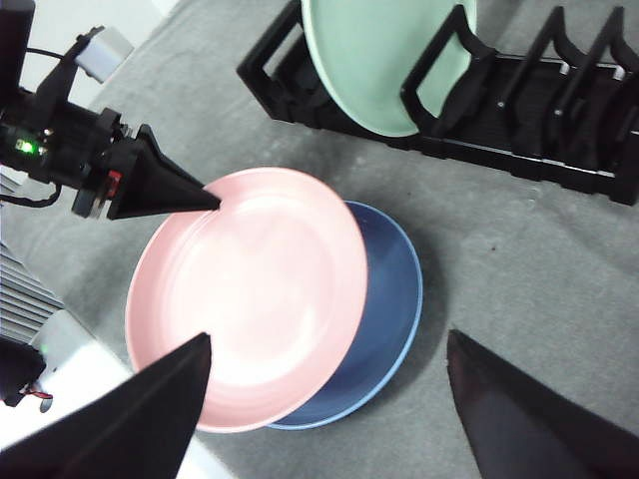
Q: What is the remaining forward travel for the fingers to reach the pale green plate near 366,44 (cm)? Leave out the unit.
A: 31.8
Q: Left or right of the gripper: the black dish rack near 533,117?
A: right
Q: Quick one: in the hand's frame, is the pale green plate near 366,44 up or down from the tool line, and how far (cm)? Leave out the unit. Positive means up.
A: 8.7
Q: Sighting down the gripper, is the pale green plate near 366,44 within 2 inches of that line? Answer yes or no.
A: no
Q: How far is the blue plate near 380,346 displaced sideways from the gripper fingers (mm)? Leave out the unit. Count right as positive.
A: 40
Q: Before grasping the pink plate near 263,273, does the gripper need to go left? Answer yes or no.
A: yes
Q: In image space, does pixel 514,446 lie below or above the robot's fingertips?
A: below
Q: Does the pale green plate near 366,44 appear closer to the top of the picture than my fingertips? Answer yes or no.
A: yes
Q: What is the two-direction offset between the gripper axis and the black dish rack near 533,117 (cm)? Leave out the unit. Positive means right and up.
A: 17.5, 2.9
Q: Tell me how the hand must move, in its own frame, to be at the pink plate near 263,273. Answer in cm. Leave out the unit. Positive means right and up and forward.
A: -5.2, -8.4, 22.0
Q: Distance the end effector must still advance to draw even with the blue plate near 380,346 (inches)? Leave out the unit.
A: 7.3
